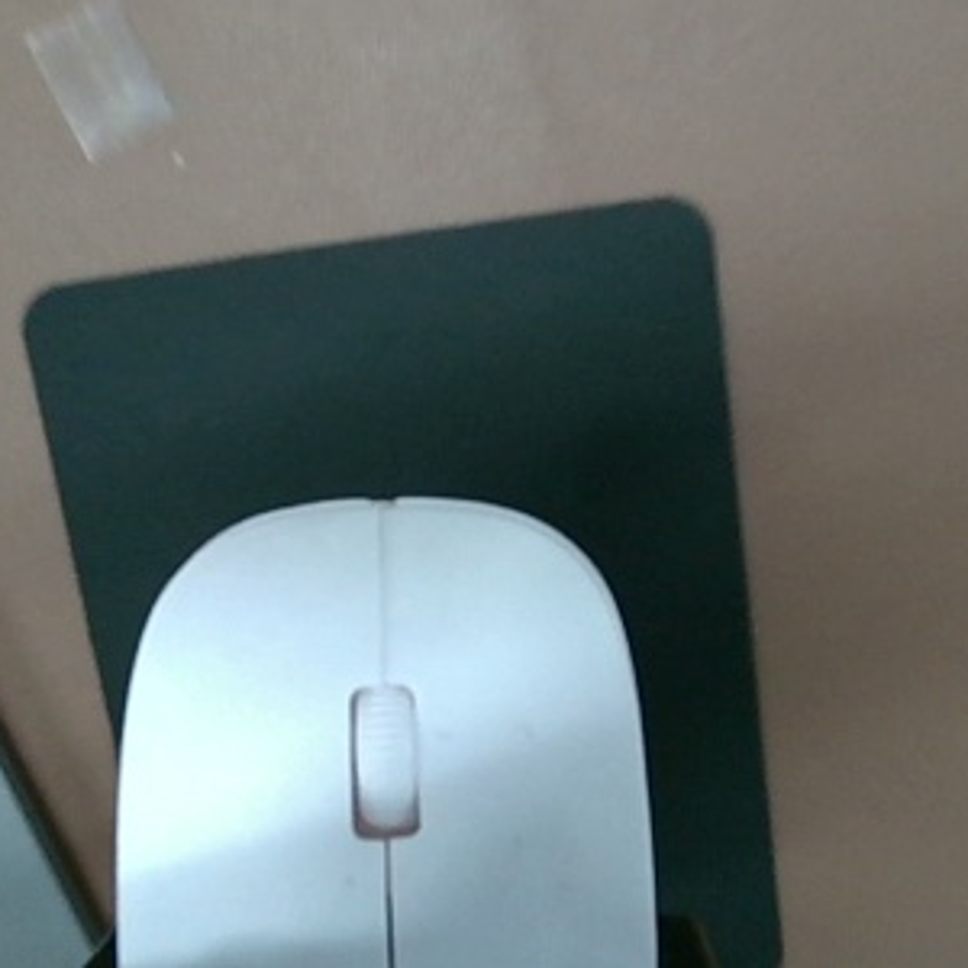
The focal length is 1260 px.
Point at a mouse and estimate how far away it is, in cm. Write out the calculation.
Position in the image: (385, 834)
Edges: (119, 882), (648, 873)
Apparent size = sqrt((648 - 119)**2 + (882 - 873)**2) = 529 px
Real size ~ 5.8 cm
Depth = focal length * real size / apparent size = 1260 * 5.8 / 529 = 13.8 cm
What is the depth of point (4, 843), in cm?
30.9
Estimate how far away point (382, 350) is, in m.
0.29
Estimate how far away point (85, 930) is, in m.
0.32
